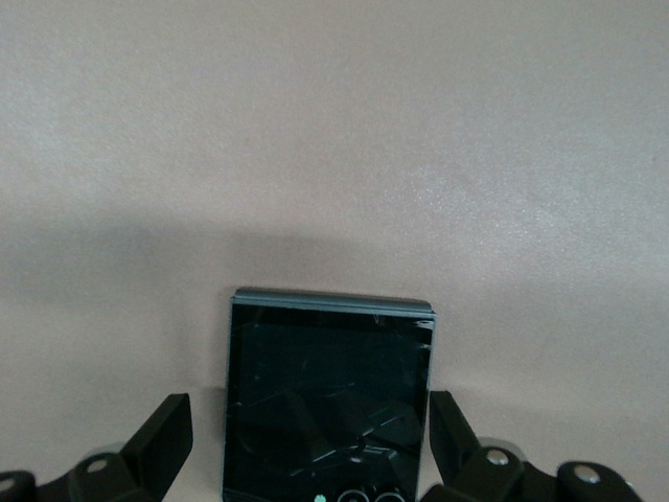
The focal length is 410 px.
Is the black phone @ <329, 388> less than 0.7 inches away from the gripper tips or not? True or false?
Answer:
False
